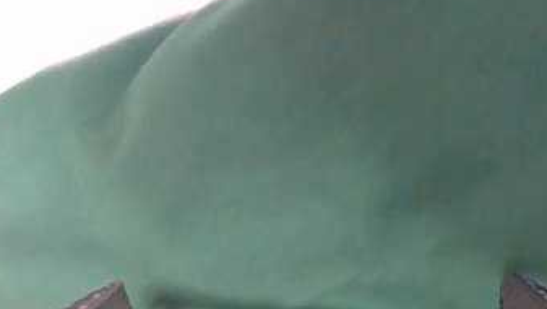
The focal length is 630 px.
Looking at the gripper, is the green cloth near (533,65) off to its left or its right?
Right
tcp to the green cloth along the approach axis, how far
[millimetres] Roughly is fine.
34 millimeters
